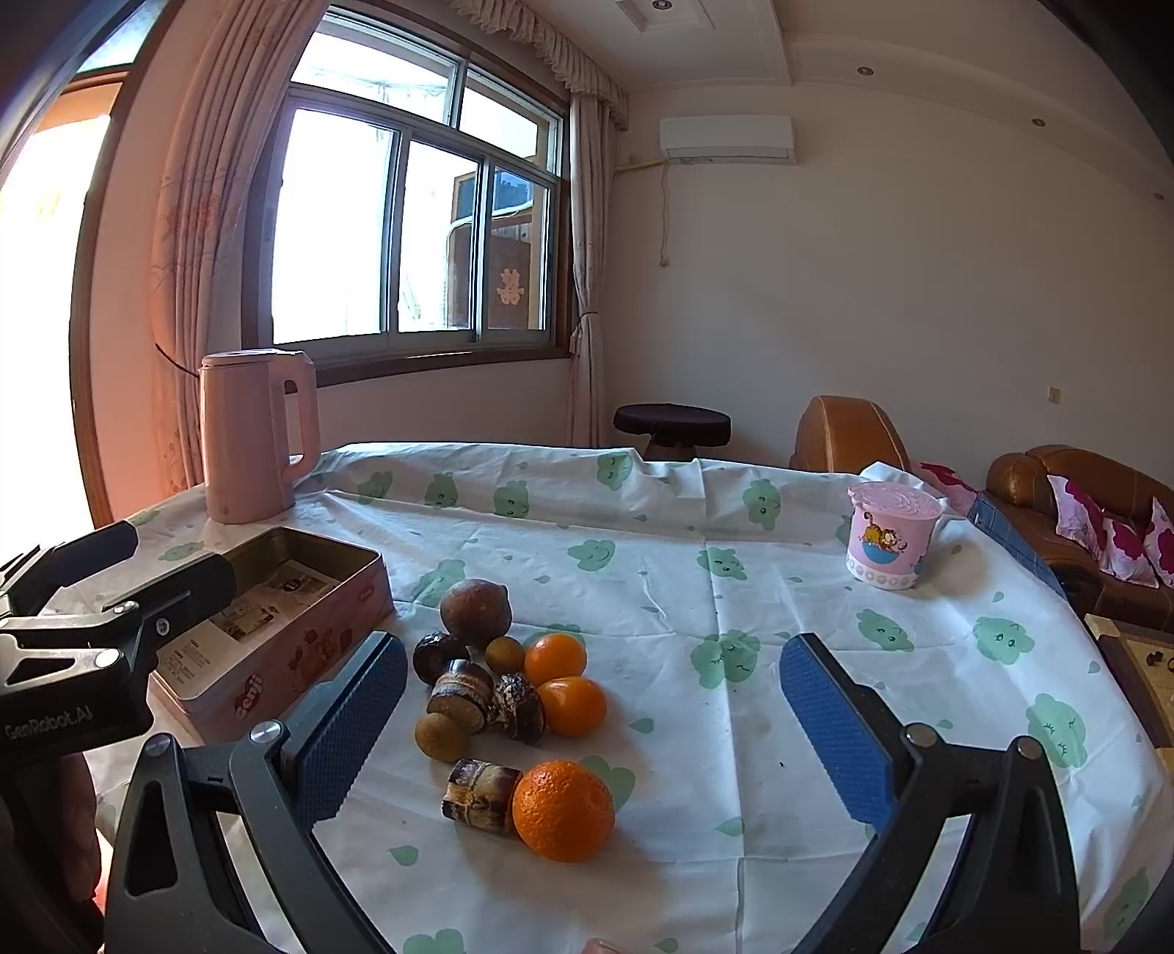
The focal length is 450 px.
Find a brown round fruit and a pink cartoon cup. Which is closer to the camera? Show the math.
Brown round fruit: at (475, 607), depth ≈ 27.4 cm
Pink cartoon cup: at (894, 518), depth ≈ 34.5 cm
Comparison: 27.4 < 34.5
Closer: brown round fruit
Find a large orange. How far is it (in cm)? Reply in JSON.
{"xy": [564, 813], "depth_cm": 14.5}
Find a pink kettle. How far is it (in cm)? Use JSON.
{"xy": [250, 475], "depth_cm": 44.9}
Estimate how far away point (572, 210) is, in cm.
205.8
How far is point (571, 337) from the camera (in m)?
2.408
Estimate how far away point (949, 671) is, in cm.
24.7
